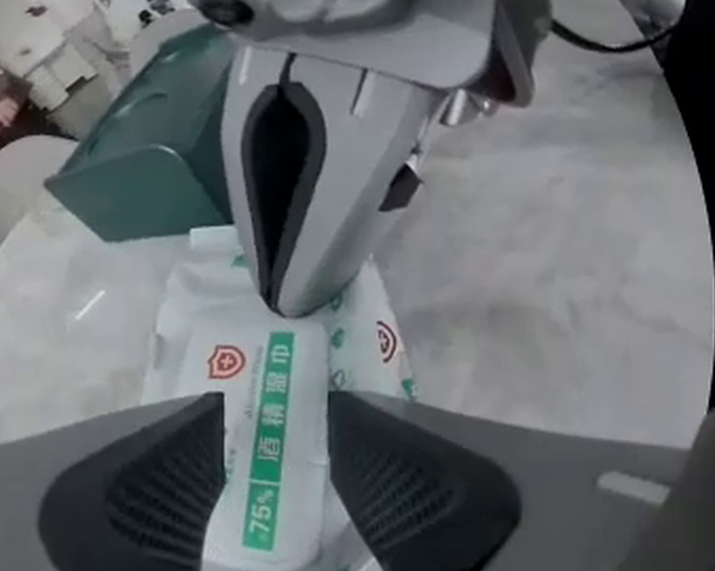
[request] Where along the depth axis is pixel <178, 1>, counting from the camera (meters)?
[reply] Close to 1.573 meters.
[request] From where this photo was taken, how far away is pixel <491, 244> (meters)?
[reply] It's about 0.180 meters away.
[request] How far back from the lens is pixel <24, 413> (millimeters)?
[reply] I'd estimate 162 millimeters.
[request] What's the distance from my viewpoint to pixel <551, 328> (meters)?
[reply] Estimated at 0.156 meters.
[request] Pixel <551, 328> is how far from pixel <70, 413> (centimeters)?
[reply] I get 29.7 centimeters.
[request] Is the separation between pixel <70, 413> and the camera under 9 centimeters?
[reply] No.
